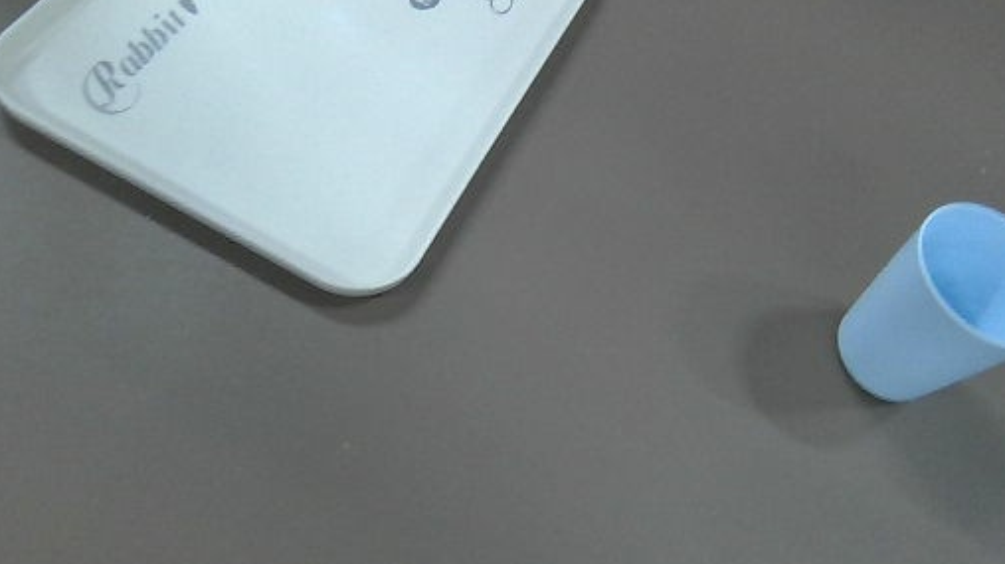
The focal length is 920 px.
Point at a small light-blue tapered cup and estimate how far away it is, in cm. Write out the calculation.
Position in the image: (932, 341)
Edge pixels: (914, 236), (974, 372)
Apparent size = √((974 - 914)² + (372 - 236)²) = 149 px
Physical size ≈ 6.9 cm
Distance = focal length × physical size / apparent size = 920 × 6.9 / 149 = 42.6 cm
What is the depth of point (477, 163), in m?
0.47
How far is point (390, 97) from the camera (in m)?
0.48
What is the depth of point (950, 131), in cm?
59.3
